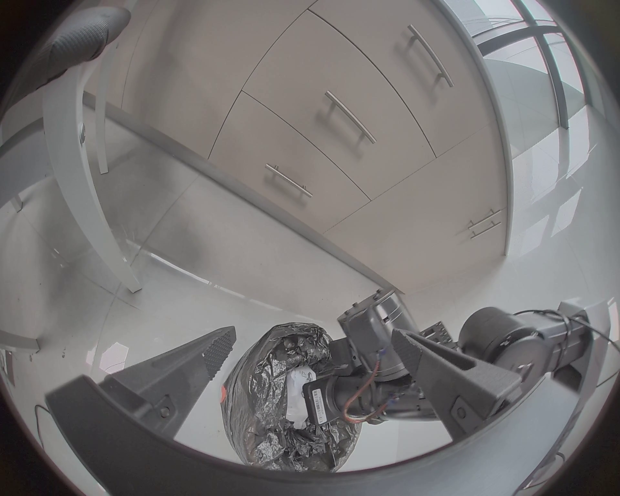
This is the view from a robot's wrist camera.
### How far apart are the point at (278, 178) and the point at (283, 148) in real space, point to point? A rough figure will do. Reply in plain English.
Straight-line distance, the point at (278, 178) to the point at (283, 148): 89 mm.

### From this vantage point, how far off is the point at (300, 246)? A rough figure will do. Answer in a sentence.
The image puts the point at (300, 246) at a depth of 695 mm.

### what is distance of the point at (283, 148) to the camera
A rough figure will do. Answer in a sentence.
The distance between the lens and the point at (283, 148) is 397 mm.

### Tell me the distance from the viewpoint to the point at (439, 288). A rough figure will do. Answer in a sentence.
The distance between the camera and the point at (439, 288) comes out to 839 mm.

### dist the point at (217, 145) to the point at (439, 288)? A rough figure will do. Answer in a sentence.
The real-world distance between the point at (217, 145) and the point at (439, 288) is approximately 1253 mm.

### Distance from camera to the point at (390, 174): does it exceed 300 mm?
Yes.

